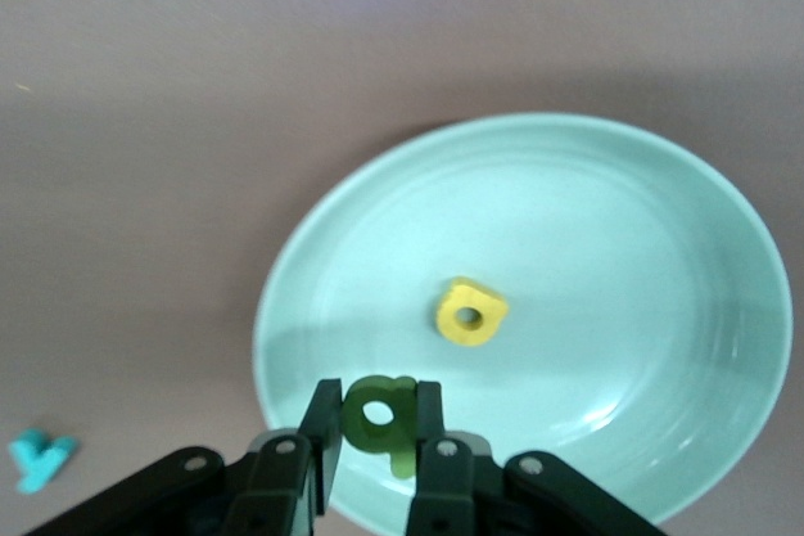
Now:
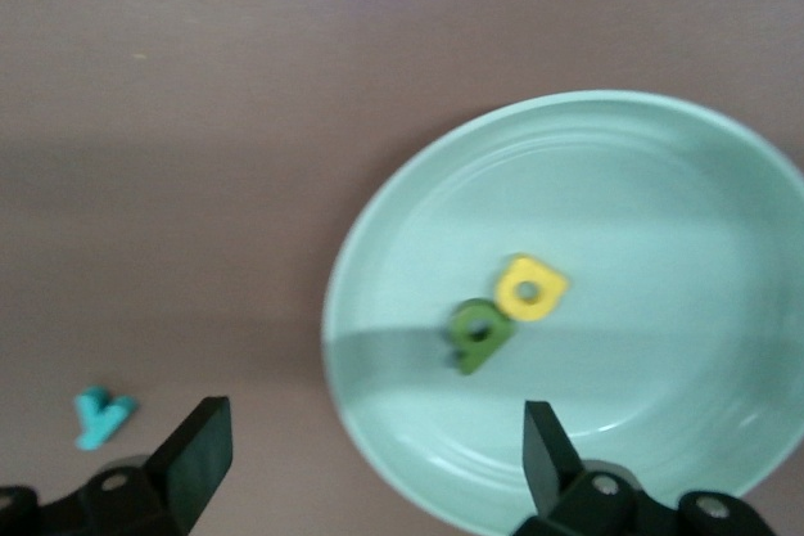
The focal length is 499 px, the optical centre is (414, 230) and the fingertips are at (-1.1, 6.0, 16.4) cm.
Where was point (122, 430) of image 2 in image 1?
[64, 469]
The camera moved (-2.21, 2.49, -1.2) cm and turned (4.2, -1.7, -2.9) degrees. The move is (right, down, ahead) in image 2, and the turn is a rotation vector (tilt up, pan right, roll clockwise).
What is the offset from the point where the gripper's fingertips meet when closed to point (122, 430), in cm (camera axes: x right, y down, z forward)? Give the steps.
Match in image 1: (64, 469)
Lens distortion: small
Without the rotation = (64, 469) rotated by (-4.2, 1.7, 2.9) degrees = (61, 492)
Parallax in y = 492 - 430 = 62 px
Pixels from centre = 492 - 230 = 262 px
Depth = (focal length · move down - pixels from centre · move ahead) / parallax = (499 · 2.49 - 262 · (-1.2)) / 62 = (1242.51 - (-314.4)) / 62 = 1556.91 / 62 = 25.1 cm
Right of the camera ≈ -14.9 cm
Down from the camera ≈ 10.1 cm
Offset = (right, down, depth) - fingertips = (-14.9, 10.1, 25.1) - (-1.1, 6.0, 16.4) = (-13.8, 4.1, 8.7) cm
Between the fingers? no
